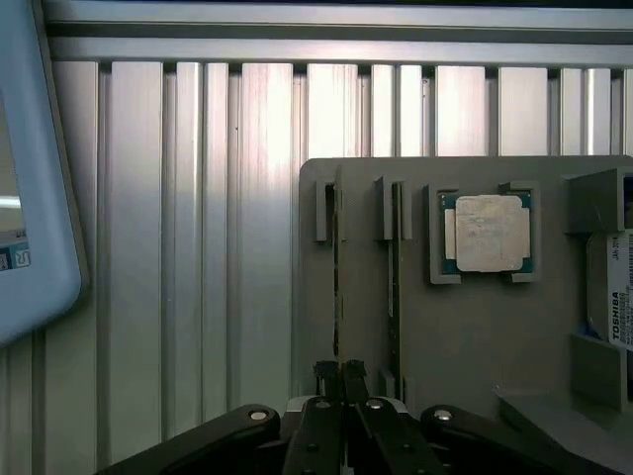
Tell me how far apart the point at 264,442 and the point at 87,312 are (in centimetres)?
18.8

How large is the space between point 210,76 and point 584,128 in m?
0.236

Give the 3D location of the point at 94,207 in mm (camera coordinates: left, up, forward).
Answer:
(134, 21, 235)

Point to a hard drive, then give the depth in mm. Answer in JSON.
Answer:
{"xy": [614, 298], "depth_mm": 205}

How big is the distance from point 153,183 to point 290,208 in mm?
85

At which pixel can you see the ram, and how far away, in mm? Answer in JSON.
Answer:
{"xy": [337, 276], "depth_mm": 229}

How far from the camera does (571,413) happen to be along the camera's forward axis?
0.679 ft

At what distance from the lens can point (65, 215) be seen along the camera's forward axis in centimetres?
20.7

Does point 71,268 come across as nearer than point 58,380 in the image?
Yes

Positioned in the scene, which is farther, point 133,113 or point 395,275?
point 133,113

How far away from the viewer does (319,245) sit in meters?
0.232

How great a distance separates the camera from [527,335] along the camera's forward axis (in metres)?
0.232

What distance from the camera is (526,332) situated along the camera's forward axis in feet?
0.760

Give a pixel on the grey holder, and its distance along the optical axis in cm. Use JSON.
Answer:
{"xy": [464, 335], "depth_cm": 23.1}

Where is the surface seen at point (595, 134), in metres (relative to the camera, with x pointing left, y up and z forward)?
(-0.176, 0.068, 0.241)

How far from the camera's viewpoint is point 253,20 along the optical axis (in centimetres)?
23.8

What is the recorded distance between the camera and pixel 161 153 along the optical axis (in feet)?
0.779

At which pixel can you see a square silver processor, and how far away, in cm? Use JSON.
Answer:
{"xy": [486, 232], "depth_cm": 21.8}

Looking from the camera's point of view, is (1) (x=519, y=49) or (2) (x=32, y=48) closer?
(2) (x=32, y=48)

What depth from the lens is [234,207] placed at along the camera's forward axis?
9.40 inches

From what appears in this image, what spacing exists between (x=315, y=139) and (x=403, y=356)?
0.449 ft
